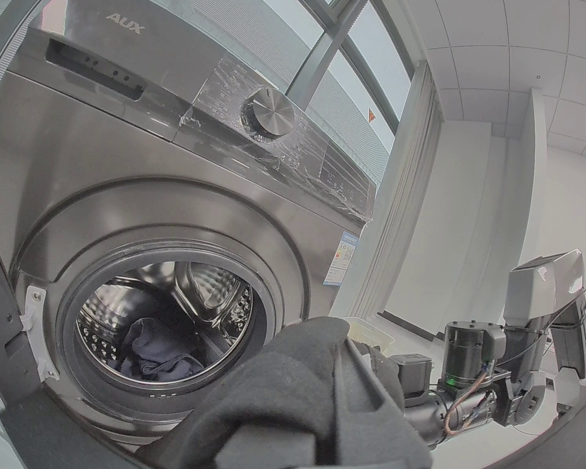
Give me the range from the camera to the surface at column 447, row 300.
1.830 metres.
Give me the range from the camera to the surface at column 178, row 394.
0.300 metres.
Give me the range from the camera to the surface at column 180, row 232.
0.216 metres.
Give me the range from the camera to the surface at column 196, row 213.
0.220 metres.
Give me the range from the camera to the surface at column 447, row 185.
2.034 metres.
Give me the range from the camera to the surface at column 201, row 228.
0.230 metres.
